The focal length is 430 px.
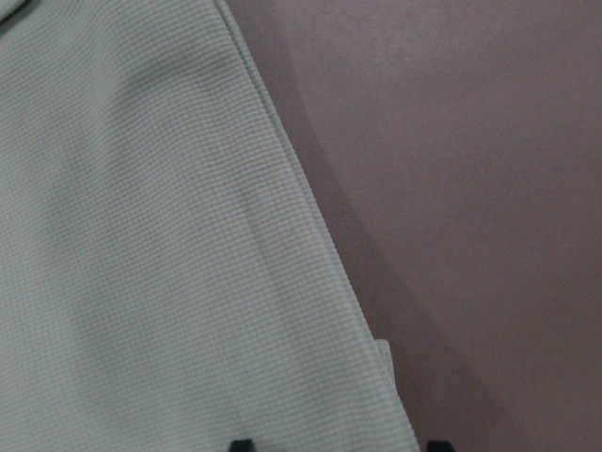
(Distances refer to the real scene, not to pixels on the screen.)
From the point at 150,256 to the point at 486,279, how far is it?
12.0 centimetres

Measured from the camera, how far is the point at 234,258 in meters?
0.15

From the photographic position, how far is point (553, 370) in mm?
144

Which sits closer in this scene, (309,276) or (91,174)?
(309,276)

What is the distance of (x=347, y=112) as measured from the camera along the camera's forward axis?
0.16 m

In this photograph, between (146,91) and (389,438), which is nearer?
(389,438)

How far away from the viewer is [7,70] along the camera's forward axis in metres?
0.18

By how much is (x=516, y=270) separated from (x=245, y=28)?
0.13 metres

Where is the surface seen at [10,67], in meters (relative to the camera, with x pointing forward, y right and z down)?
(0.176, -0.119, -0.064)

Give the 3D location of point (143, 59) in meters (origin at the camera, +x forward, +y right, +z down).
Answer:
(0.156, -0.057, -0.059)

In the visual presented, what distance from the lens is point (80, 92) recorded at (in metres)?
0.17

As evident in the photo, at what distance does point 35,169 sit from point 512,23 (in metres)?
0.19

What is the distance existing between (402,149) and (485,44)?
4.5cm

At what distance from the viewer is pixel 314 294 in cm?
14.5

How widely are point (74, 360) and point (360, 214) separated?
4.80 inches

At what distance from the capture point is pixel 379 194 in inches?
6.13

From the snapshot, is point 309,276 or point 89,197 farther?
point 89,197

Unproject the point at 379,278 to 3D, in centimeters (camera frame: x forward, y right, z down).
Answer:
(15.5, 2.8, 1.9)

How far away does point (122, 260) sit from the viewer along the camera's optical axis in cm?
16.4

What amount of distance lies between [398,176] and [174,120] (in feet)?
0.27

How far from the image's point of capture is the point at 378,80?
0.16 meters
